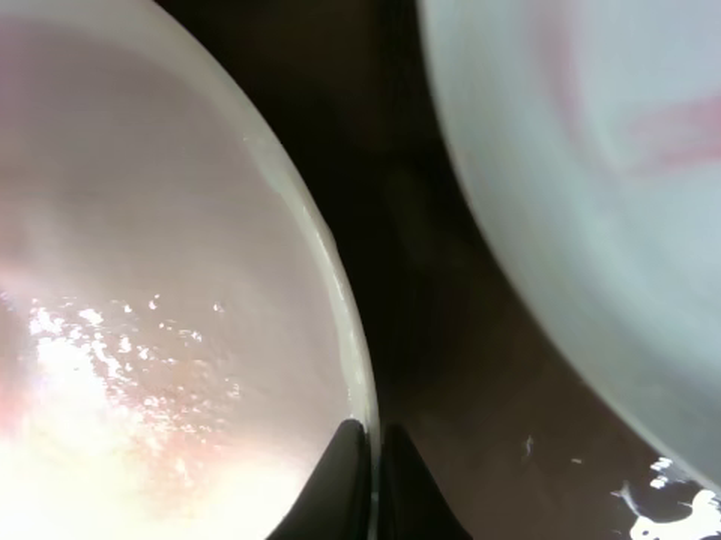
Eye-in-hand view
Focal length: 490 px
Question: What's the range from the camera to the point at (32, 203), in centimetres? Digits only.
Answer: 11.2

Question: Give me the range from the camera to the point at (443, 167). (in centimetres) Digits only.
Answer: 9.4

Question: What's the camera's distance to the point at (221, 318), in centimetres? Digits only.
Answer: 10.6

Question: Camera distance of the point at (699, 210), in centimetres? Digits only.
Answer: 8.4

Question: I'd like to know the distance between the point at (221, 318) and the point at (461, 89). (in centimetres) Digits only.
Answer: 6.8

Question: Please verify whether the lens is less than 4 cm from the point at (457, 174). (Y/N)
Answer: N

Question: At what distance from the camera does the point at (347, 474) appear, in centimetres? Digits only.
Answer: 7.1

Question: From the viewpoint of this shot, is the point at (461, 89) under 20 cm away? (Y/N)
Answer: Y

